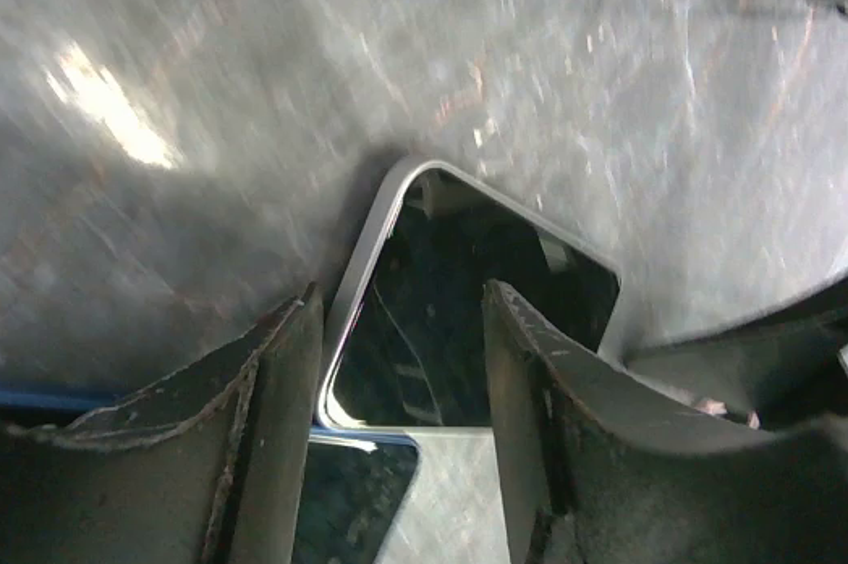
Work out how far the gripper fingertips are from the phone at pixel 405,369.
about 30 millimetres

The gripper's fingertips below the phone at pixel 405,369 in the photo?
no

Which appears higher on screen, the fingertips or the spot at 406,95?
the spot at 406,95

